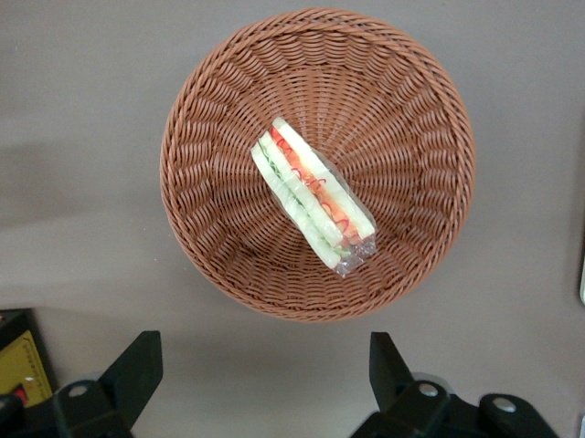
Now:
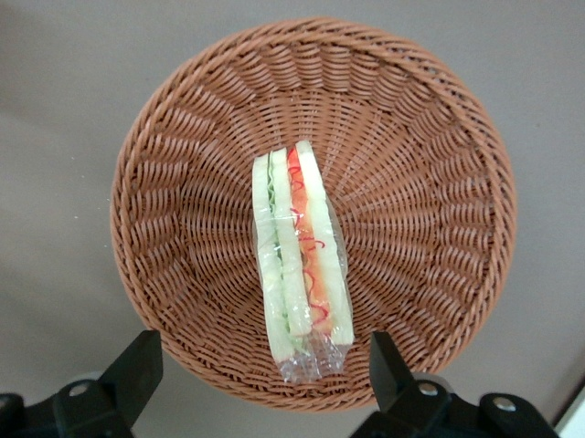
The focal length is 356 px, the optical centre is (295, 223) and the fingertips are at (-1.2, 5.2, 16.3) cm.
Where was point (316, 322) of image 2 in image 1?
[344, 230]
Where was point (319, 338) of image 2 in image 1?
[351, 239]
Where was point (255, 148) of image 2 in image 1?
[247, 142]
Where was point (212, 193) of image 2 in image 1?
[236, 191]
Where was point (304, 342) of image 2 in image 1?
[343, 246]
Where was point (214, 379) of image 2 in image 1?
[307, 315]
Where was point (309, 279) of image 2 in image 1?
[327, 207]
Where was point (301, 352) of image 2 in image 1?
[344, 254]
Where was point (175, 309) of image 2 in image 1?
[254, 283]
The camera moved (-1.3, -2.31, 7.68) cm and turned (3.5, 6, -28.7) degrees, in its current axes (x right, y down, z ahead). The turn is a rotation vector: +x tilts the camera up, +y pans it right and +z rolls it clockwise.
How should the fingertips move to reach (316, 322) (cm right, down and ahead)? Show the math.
Match in image 1: (344, 230)
Lens distortion: small
With the camera's turn undone = (344, 230) rotated by (-3.5, -6, 28.7) degrees = (293, 264)
Parallax in y = 264 - 322 = -58 px
Pixels from centre = 264 - 223 = 41 px
Depth = (focal length * move down - pixels from centre * move ahead) / parallax = (356 * (-2.31) - 41 * 7.68) / (-58) = (-822.36 - 314.88) / (-58) = -1137.24 / (-58) = 19.6 cm
Right of the camera = (x - centre x) * depth / focal length = (316 - 295) * 19.6 / 356 = 1.2 cm
Down from the camera = (y - centre y) * depth / focal length = (322 - 223) * 19.6 / 356 = 5.5 cm
From the fingertips = (right, down, depth) - fingertips = (1.2, 5.5, 19.6) - (-1.2, 5.2, 16.3) = (2.4, 0.3, 3.3) cm
Between the fingers? no
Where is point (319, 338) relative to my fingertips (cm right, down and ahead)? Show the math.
Match in image 1: (351, 239)
Lens distortion: small
With the camera's turn undone = (351, 239) rotated by (-3.5, -6, 28.7) degrees = (295, 276)
Parallax in y = 276 - 338 = -62 px
Pixels from centre = 276 - 223 = 53 px
Depth = (focal length * move down - pixels from centre * move ahead) / parallax = (356 * (-2.31) - 53 * 7.68) / (-62) = (-822.36 - 407.04) / (-62) = -1229.4 / (-62) = 19.8 cm
Right of the camera = (x - centre x) * depth / focal length = (319 - 295) * 19.8 / 356 = 1.3 cm
Down from the camera = (y - centre y) * depth / focal length = (338 - 223) * 19.8 / 356 = 6.4 cm
From the fingertips = (right, down, depth) - fingertips = (1.3, 6.4, 19.8) - (-1.2, 5.2, 16.3) = (2.5, 1.2, 3.5) cm
Between the fingers? no
